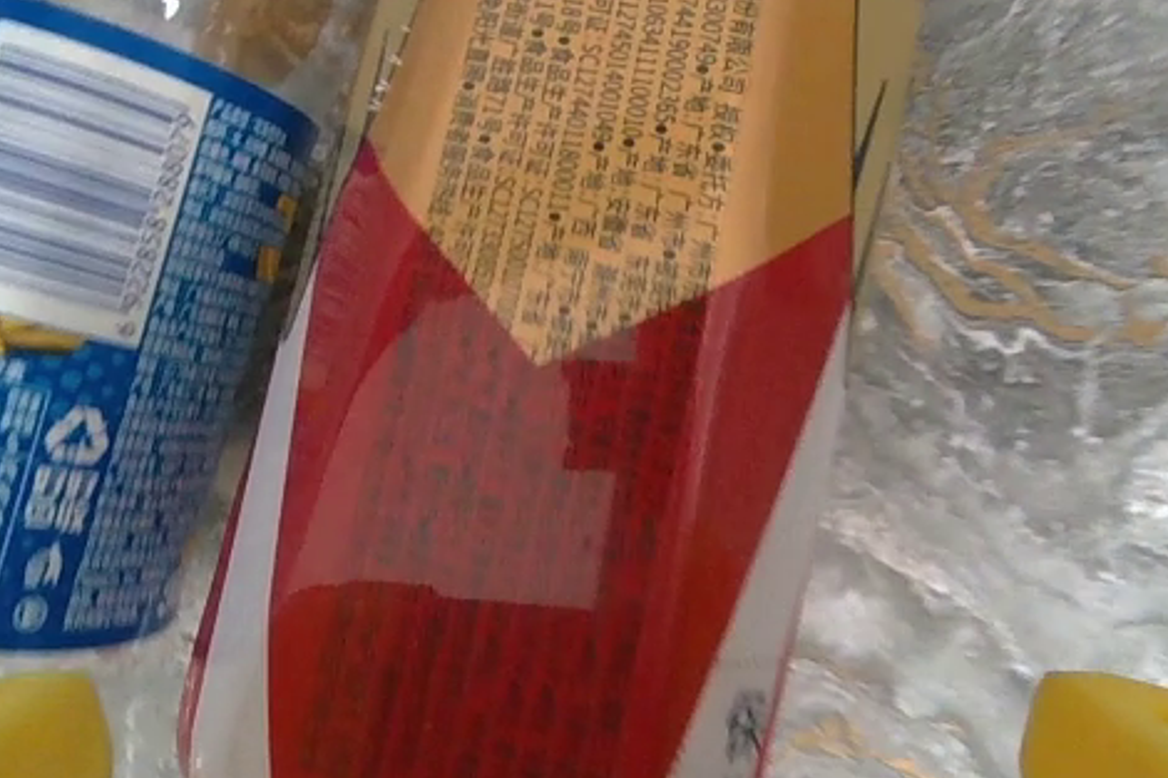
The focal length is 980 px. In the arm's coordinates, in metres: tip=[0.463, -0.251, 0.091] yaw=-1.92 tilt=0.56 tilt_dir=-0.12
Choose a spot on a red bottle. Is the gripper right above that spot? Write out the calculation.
Red bottle: pixel (538, 510)
Where the gripper would land: (562, 728)
Gap right in the picture ≈ -0.002 m
Gap up in the picture ≈ 0.021 m
Picture right, in the arm's axes = (cos(yaw), sin(yaw)) = (cos(-1.92), sin(-1.92)) = (-0.342, -0.940)
Picture up, in the arm's axes = (-sin(yaw), cos(yaw)) = (0.940, -0.342)
Move = gap right × picture right + gap up × picture up = -0.002 × (-0.342, -0.940) + 0.021 × (0.940, -0.342) = (0.020, -0.005) m
New position = tip + move = (0.463, -0.251) + (0.020, -0.005) = (0.483, -0.256) m
Distance to move = √(0.020² + (-0.005)²) = 0.021 m
Lined up (within 0.02 m)? 0.021 ≥ 0.02, so no
